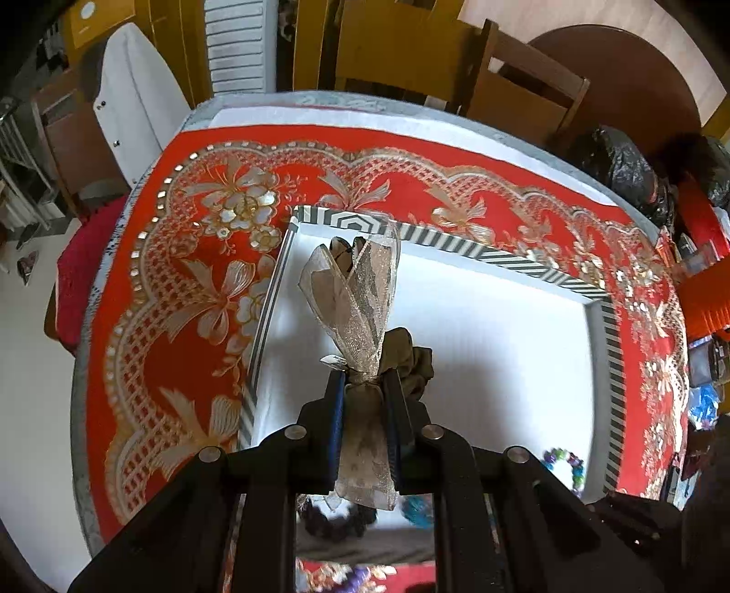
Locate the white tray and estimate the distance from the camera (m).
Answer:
(502, 319), 0.221 m

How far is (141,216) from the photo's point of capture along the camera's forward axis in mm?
199

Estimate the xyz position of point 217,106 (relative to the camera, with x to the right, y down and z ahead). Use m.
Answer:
(-0.205, -0.276, 0.275)

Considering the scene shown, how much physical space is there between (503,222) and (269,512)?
12.37 inches

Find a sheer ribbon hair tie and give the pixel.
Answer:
(361,310)

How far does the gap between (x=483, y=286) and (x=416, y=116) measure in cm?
26.7

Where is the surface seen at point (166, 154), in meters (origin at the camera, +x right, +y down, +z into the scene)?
(-0.234, -0.178, 0.231)

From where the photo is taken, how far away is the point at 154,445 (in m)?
0.140

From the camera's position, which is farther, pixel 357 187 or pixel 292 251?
pixel 357 187

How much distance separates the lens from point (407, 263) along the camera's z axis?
22.2 cm

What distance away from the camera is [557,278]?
221 millimetres

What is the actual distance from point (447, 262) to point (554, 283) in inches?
4.58

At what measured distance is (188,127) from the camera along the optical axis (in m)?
0.253

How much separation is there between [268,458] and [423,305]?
0.550 ft

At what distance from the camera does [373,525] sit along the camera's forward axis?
0.147 m

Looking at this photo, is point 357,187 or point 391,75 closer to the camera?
point 357,187

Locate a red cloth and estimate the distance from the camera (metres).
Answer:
(183,283), 0.187 metres

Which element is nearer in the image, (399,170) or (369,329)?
(369,329)

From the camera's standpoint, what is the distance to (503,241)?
26.0cm

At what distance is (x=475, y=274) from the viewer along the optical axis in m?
0.231
